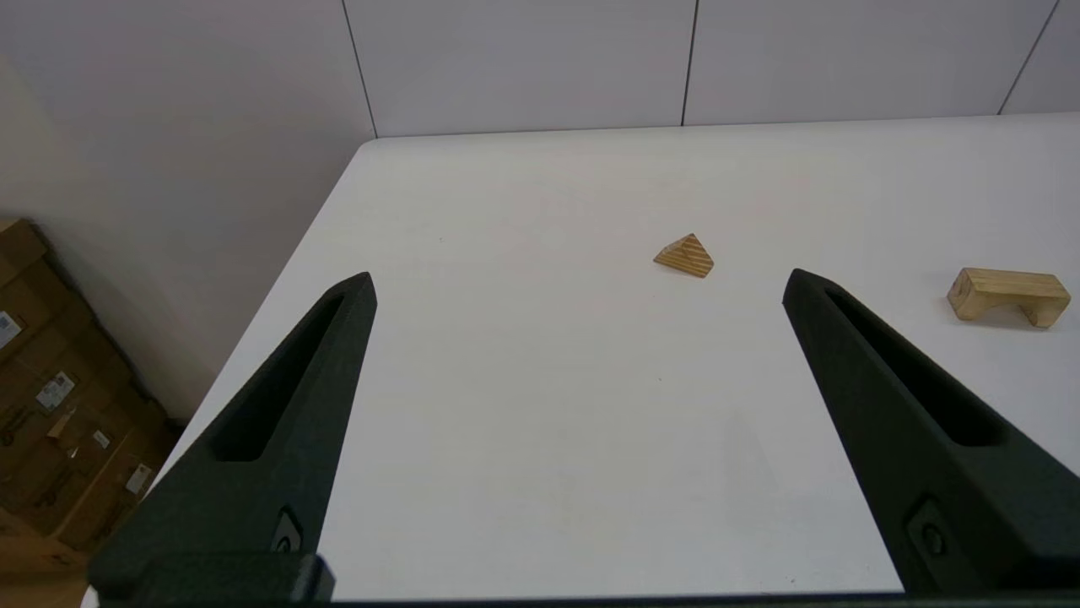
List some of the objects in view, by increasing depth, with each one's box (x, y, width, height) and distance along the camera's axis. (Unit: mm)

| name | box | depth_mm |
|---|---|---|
| wooden arch block | [948, 268, 123, 60] | 382 |
| wooden triangular block | [654, 233, 60, 45] | 477 |
| brown cardboard box | [0, 219, 46, 67] | 870 |
| brown cardboard box | [0, 259, 71, 104] | 886 |
| brown cardboard box | [0, 297, 93, 116] | 898 |
| brown cardboard box | [0, 327, 115, 156] | 906 |
| brown cardboard box | [0, 408, 130, 127] | 957 |
| brown cardboard box | [0, 427, 176, 146] | 1102 |

